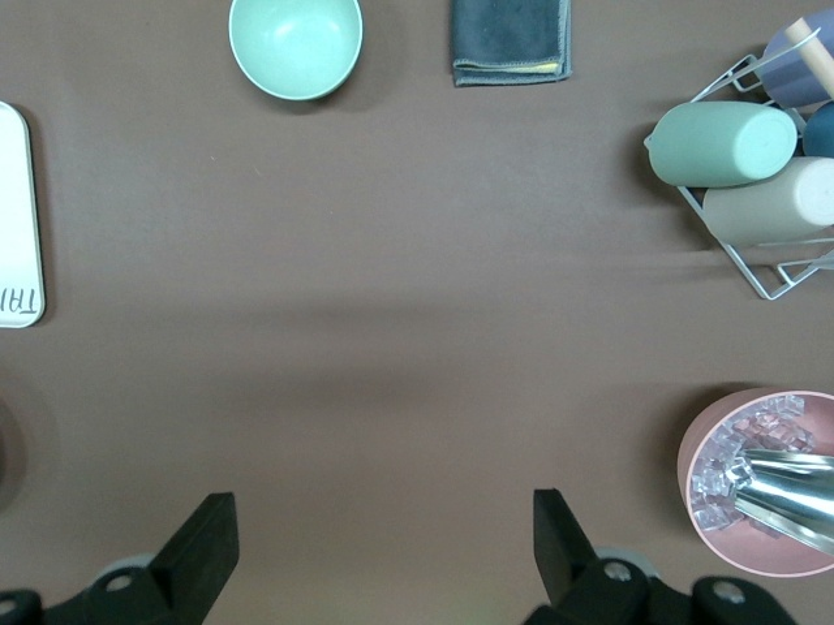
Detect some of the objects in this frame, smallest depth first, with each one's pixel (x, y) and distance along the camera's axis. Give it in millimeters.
white cup: [795, 203]; 396 mm
mint green cup: [697, 143]; 432 mm
metal ice scoop: [791, 494]; 513 mm
blue folded cloth: [494, 42]; 528 mm
pink bowl: [748, 548]; 534 mm
mint green bowl: [291, 50]; 543 mm
white wire rack: [773, 270]; 551 mm
white tray: [21, 280]; 614 mm

